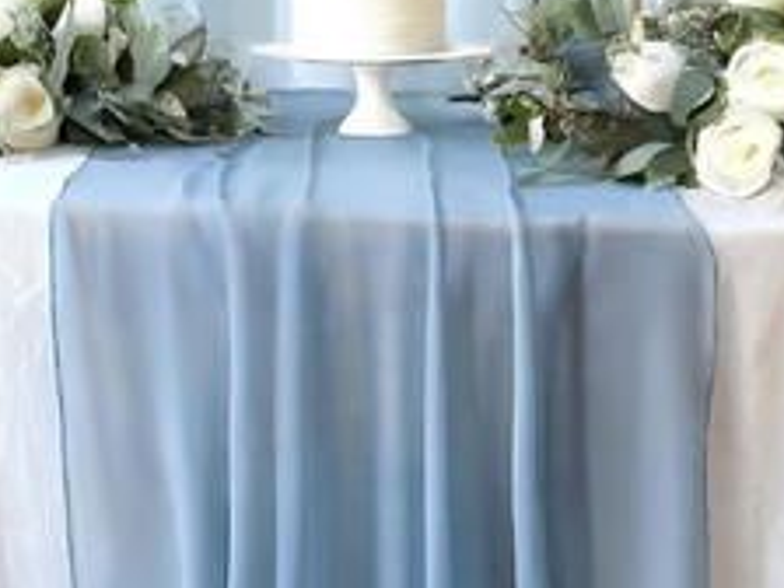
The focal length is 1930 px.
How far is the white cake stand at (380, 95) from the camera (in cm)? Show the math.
Edge pixels: (250, 54), (491, 58)
Physical size ≈ 27.4 cm
Size in the image = √((491 - 250)² + (58 - 54)²) = 241 px
Depth = focal length · physical size / size in the image = 1930 · 27.4 / 241 = 219.4 cm
